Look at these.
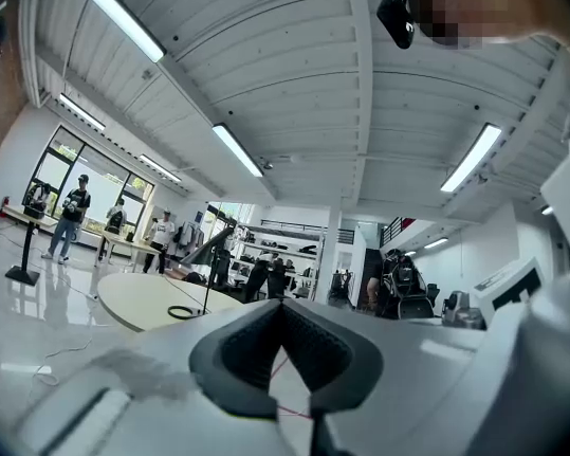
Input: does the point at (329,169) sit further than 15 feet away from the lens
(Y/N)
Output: N
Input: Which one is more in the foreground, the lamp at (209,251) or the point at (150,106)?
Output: the lamp at (209,251)
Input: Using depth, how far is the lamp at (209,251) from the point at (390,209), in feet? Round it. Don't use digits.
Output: ten feet
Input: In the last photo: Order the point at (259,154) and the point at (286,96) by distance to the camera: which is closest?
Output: the point at (286,96)
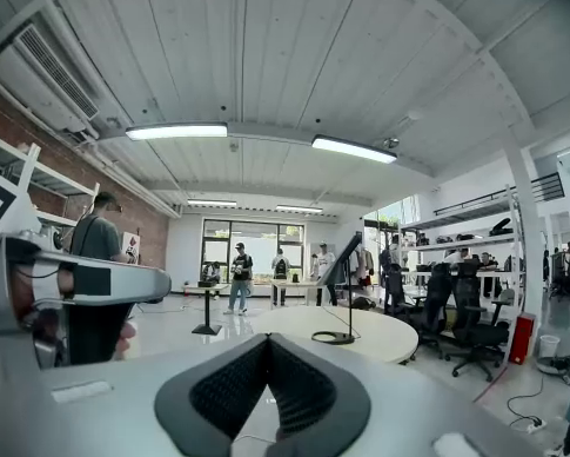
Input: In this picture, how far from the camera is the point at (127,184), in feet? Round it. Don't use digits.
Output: seven feet
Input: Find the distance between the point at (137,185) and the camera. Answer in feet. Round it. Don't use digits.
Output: eight feet
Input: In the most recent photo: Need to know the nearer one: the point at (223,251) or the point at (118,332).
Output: the point at (118,332)
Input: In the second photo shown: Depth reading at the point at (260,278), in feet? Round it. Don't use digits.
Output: fourteen feet
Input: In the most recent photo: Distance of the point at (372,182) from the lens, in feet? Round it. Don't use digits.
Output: ten feet
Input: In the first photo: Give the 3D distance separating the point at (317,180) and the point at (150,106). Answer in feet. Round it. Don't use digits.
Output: nine feet
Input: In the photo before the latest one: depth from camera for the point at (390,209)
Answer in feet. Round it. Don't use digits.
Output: nine feet
